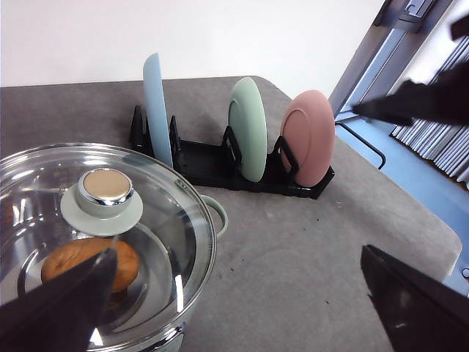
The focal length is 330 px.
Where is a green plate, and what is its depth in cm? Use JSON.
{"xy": [246, 116], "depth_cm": 56.4}
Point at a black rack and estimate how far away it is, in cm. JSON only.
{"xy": [210, 165], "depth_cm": 68.3}
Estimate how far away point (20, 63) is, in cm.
64.0
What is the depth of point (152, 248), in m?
0.445
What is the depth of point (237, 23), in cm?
96.8
